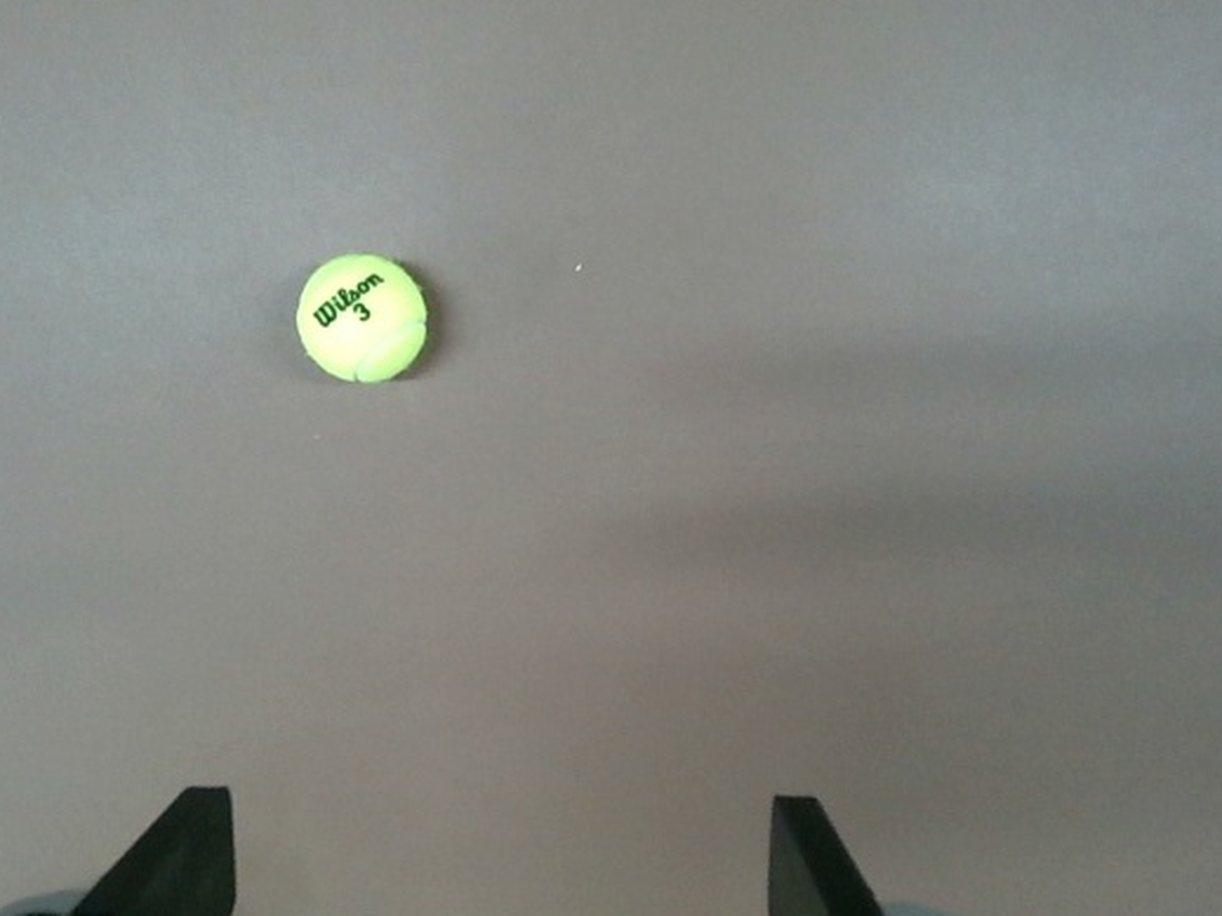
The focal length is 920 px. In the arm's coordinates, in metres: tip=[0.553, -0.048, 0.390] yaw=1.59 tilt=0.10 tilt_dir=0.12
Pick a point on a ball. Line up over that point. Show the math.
Ball: pixel (361, 314)
Where the gripper would land: (537, 485)
Offset right in the picture ≈ -0.086 m
Offset up in the picture ≈ 0.102 m
Picture right, in the arm's axes = (cos(yaw), sin(yaw)) = (cos(1.59), sin(1.59)) = (-0.019, 1.000)
Picture up, in the arm's axes = (-sin(yaw), cos(yaw)) = (-1.000, -0.019)
Move = offset right × picture right + offset up × picture up = -0.086 × (-0.019, 1.000) + 0.102 × (-1.000, -0.019) = (-0.100, -0.088) m
Goal = tip + move = (0.553, -0.048) + (-0.100, -0.088) = (0.453, -0.136) m
Distance to move = √((-0.100)² + (-0.088)²) = 0.133 m
Already lined up (within 0.02 m)? 0.133 ≥ 0.02, so no
